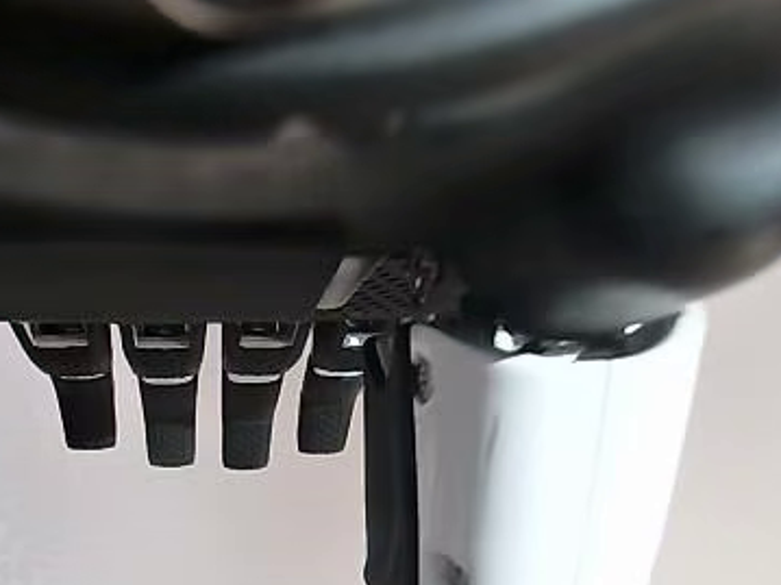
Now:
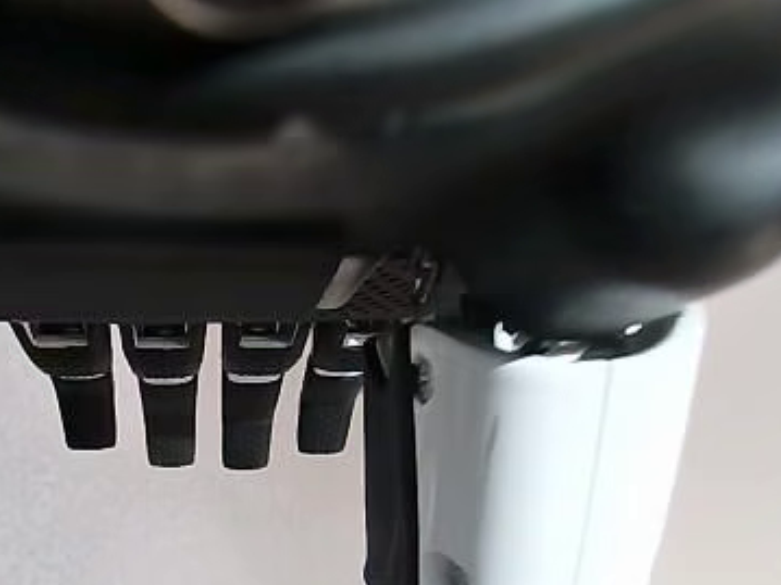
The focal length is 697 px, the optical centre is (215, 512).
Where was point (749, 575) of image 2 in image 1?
[721, 537]
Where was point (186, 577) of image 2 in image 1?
[132, 515]
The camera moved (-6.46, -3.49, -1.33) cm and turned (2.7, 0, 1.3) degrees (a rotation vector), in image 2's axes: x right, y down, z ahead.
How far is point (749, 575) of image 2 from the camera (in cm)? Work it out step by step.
Same point in image 1: (721, 537)
Lens distortion: small
Without the rotation = (721, 537) rotated by (-2.7, 0, -1.3) degrees = (723, 558)
Parallax in x = 723 − 749 = -26 px
Pixels from centre = 723 − 215 = 508 px
Depth = (focal length × move right − pixels from centre × move ahead) / parallax = (697 × (-6.46) − 508 × (-1.33)) / (-26) = (-4502.62 − (-675.64)) / (-26) = -3826.98 / (-26) = 147.2 cm
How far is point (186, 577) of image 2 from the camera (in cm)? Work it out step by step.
Same point in image 1: (132, 515)
Lens distortion: small
Without the rotation = (132, 515) rotated by (-2.7, 0, -1.3) degrees = (132, 550)
Parallax in x = 132 − 186 = -54 px
Pixels from centre = 132 − 215 = -83 px
Depth = (focal length × move right − pixels from centre × move ahead) / parallax = (697 × (-6.46) − (-83) × (-1.33)) / (-54) = (-4502.62 − 110.39) / (-54) = -4613.01 / (-54) = 85.4 cm
